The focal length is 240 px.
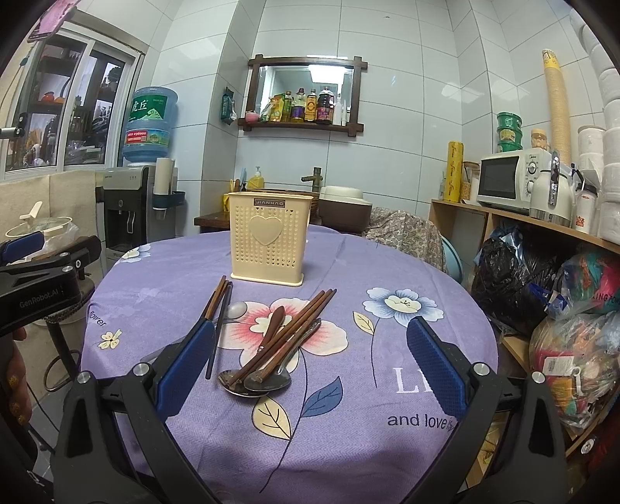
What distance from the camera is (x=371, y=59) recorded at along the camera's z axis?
45.73 inches

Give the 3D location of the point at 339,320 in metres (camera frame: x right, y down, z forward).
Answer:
(0.041, 0.097, 0.321)

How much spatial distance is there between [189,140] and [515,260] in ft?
4.933

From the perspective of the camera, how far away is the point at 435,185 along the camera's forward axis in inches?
52.94

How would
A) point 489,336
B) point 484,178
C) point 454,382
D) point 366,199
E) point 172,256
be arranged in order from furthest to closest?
point 366,199 > point 484,178 > point 172,256 > point 489,336 > point 454,382

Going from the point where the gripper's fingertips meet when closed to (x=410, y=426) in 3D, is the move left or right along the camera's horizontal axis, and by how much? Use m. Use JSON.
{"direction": "right", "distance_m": 0.083}

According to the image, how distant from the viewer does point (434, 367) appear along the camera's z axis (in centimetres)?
7.7

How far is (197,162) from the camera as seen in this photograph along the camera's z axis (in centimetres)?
105.5

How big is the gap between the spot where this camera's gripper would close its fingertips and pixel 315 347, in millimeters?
151

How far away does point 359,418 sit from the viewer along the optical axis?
16.2cm

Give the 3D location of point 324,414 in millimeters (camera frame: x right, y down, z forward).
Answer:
(12, 137, 166)

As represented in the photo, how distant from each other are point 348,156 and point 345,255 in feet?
3.130

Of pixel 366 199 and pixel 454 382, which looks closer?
pixel 454 382

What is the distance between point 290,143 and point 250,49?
0.810m

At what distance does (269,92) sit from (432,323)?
1.582 m

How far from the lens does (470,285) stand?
101.2 cm

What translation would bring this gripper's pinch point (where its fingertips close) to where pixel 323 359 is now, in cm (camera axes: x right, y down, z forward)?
(1.3, 8.1, 11.1)

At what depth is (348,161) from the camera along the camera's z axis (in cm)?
137.0

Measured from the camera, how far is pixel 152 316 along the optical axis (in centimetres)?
26.4

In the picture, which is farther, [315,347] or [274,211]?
[274,211]

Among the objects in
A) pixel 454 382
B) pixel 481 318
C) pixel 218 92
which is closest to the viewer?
pixel 454 382

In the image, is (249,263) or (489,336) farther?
(249,263)

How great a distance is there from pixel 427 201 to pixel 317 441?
1.518 meters

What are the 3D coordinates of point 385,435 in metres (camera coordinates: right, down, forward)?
(0.060, 0.148, 0.142)

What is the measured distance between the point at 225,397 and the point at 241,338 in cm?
9.6

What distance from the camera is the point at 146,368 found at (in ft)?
0.197

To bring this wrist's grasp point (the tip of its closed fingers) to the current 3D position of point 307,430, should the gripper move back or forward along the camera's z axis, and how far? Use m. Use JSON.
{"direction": "forward", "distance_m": 0.019}
